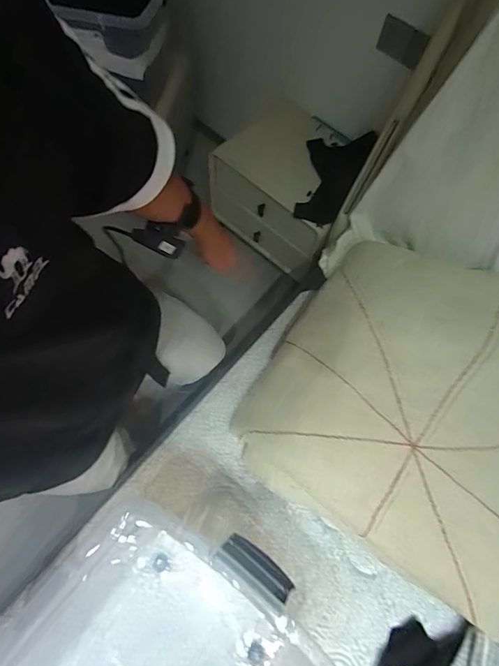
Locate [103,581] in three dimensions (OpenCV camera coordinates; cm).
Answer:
(-27.4, 46.7, 81.1)

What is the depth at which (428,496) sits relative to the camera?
757mm

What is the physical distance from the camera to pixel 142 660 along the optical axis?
30.43 inches

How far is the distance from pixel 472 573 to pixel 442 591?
0.066 m

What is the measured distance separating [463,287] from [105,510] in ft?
2.889

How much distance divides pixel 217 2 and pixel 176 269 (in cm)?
89.0

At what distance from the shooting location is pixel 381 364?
80.7 cm

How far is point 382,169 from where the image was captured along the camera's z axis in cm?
95.5

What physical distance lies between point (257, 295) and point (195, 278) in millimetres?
252

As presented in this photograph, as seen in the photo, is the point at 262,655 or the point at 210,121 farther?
the point at 210,121

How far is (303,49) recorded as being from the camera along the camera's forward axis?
1118mm

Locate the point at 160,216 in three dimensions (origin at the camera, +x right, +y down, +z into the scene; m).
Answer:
(-0.117, -0.157, 0.515)

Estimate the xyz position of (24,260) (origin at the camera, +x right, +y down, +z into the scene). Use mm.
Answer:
(-132, -45, 237)

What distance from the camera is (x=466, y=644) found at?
0.774 metres

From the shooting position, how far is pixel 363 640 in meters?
0.804

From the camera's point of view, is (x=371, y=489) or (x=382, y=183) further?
(x=382, y=183)

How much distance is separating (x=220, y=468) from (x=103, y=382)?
1.843 ft

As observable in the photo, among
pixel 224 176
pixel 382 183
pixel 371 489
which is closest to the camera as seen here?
pixel 371 489

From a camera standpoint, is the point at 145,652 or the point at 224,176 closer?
the point at 145,652

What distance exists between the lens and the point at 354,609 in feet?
2.675

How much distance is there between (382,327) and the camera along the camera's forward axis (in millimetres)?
821

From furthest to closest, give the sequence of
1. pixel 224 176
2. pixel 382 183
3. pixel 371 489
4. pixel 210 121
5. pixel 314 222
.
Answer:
pixel 210 121 > pixel 224 176 > pixel 314 222 > pixel 382 183 > pixel 371 489

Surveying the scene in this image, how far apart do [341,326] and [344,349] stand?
55mm
